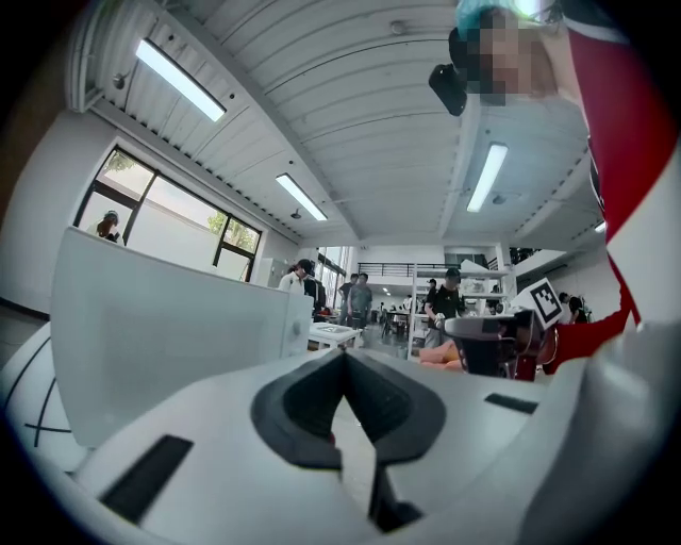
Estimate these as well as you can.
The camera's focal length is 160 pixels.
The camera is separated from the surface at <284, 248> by 4.4 metres.
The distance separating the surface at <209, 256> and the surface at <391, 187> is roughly 3.6 metres.
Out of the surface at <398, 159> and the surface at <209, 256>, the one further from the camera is the surface at <209, 256>.
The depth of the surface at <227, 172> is 2.2 metres.
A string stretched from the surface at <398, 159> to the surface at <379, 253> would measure 3.9 metres.
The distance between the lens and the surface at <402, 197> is 2.6 metres.
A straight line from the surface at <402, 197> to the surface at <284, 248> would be 3.3 metres long.
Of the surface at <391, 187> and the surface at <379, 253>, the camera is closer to the surface at <391, 187>.
